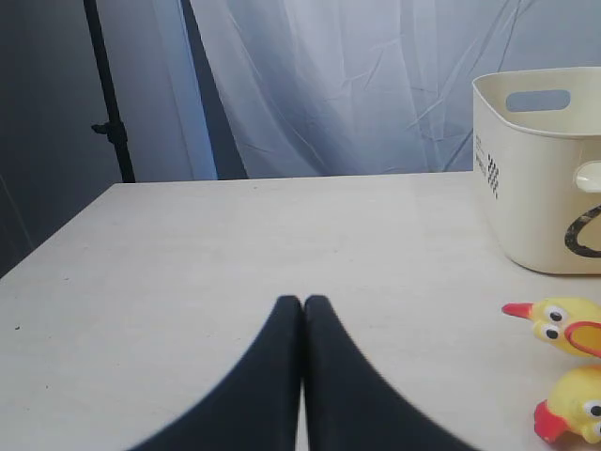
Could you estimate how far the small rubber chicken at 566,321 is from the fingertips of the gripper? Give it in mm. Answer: roughly 235 millimeters
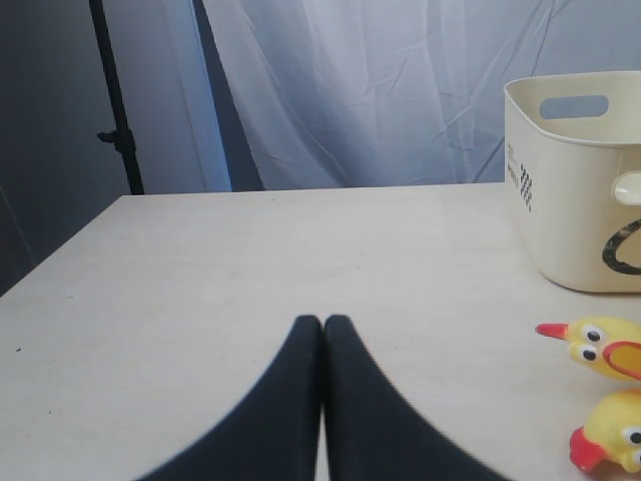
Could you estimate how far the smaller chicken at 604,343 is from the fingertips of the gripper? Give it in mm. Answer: roughly 235 millimeters
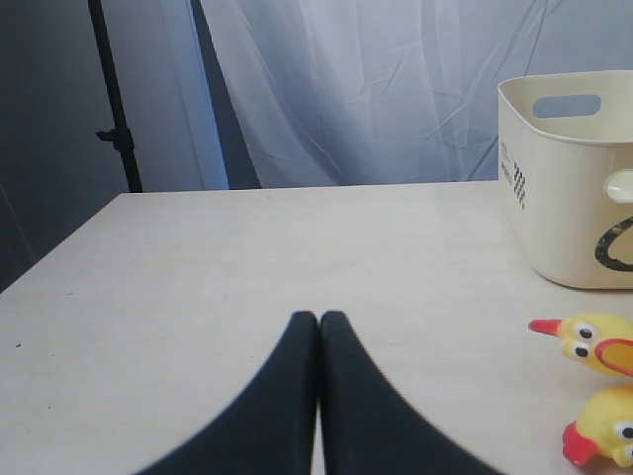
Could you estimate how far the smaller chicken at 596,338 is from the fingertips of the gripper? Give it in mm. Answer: roughly 235 millimeters
